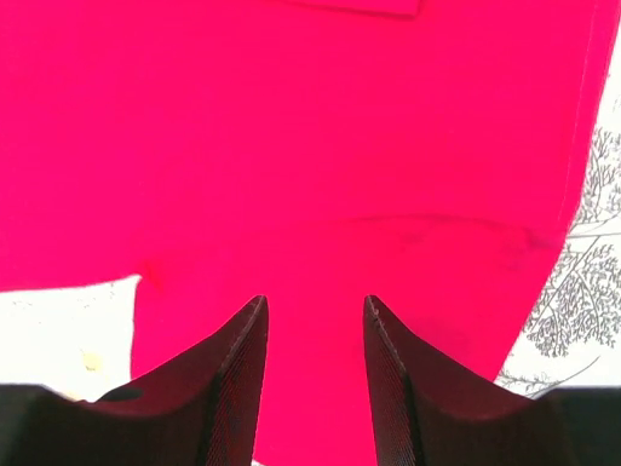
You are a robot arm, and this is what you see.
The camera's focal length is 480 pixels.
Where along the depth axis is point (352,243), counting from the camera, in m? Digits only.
0.227

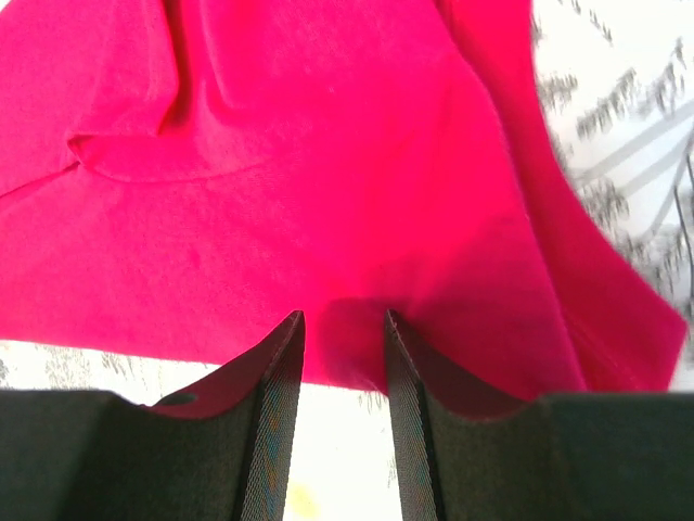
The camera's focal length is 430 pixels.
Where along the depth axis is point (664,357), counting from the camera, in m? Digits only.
0.106

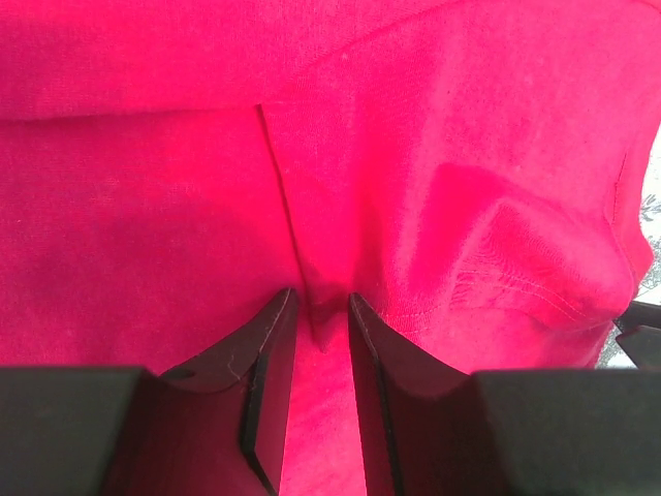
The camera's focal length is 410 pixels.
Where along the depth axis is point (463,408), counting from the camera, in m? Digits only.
0.037

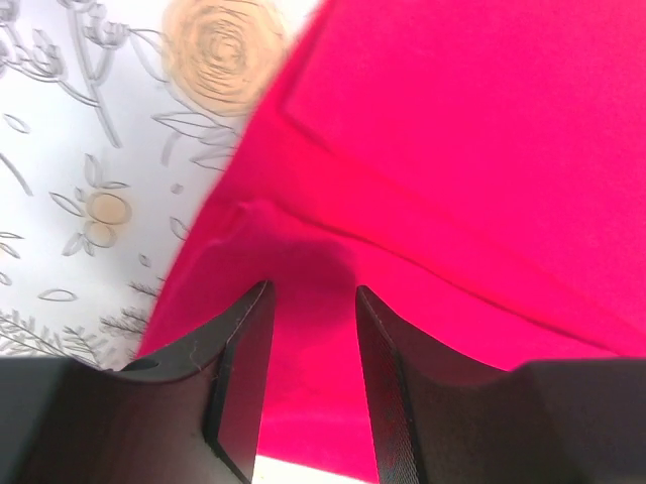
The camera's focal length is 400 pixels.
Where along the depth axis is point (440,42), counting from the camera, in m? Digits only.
0.130

